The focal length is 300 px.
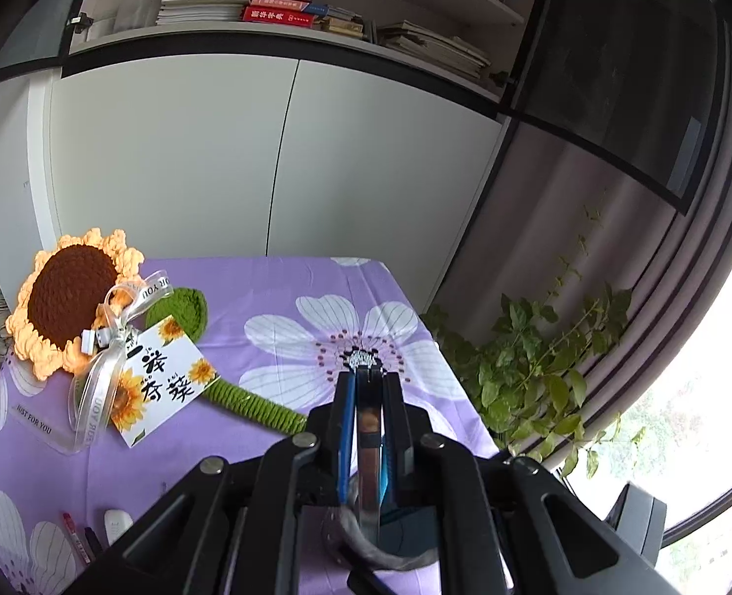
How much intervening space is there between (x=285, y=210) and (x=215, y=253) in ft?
0.602

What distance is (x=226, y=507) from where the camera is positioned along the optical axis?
59 mm

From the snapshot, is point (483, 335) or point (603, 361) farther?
point (483, 335)

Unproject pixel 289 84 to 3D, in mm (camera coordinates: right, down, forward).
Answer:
(-140, -389, 440)

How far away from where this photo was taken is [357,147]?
573mm

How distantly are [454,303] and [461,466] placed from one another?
92.9cm

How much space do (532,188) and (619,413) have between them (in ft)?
1.937

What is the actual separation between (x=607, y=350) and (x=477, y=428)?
0.450 m

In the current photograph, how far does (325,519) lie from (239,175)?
0.573 metres

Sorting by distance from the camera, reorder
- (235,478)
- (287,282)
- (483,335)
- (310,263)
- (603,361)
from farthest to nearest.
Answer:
1. (483,335)
2. (603,361)
3. (310,263)
4. (287,282)
5. (235,478)

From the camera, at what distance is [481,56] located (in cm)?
58.2

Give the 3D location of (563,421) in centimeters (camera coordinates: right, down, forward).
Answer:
(41.8, 26.1, 50.2)

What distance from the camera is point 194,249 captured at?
0.581m

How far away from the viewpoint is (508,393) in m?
0.542

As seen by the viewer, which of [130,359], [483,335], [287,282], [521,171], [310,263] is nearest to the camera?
[130,359]

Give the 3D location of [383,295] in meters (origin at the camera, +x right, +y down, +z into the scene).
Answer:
(0.026, -0.004, 0.440)

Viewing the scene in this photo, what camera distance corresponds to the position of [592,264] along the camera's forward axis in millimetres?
522

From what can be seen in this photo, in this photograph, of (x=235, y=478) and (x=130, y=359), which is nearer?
(x=235, y=478)

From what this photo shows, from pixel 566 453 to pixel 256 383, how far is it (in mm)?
740

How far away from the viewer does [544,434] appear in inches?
20.62

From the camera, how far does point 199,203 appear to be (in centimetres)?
52.5

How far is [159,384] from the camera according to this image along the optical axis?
0.208 meters

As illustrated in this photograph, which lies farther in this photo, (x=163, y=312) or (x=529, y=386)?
(x=529, y=386)
